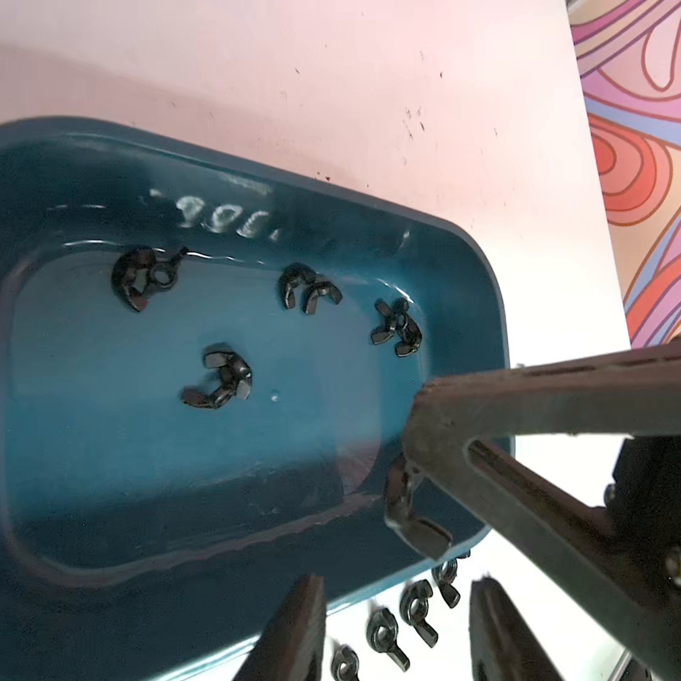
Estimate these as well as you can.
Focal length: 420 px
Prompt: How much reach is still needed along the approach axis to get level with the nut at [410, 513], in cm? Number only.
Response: 2.2

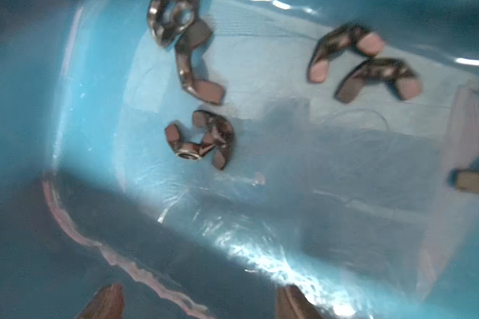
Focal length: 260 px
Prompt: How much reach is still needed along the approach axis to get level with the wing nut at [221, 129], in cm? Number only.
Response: 5.0

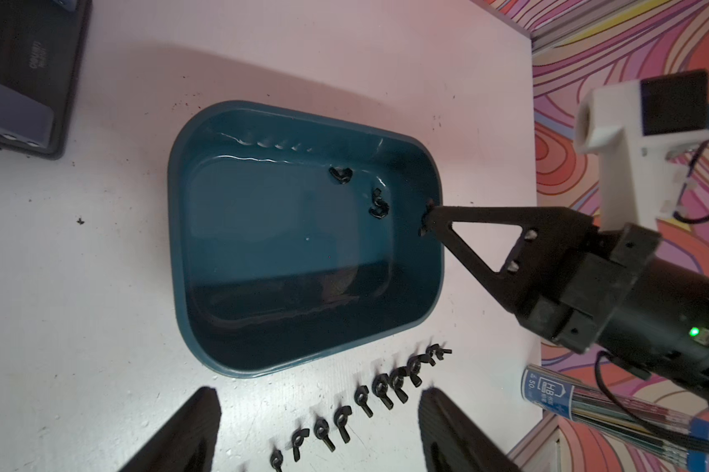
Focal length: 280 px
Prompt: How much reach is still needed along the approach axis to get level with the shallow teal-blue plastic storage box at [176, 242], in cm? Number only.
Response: 7.6

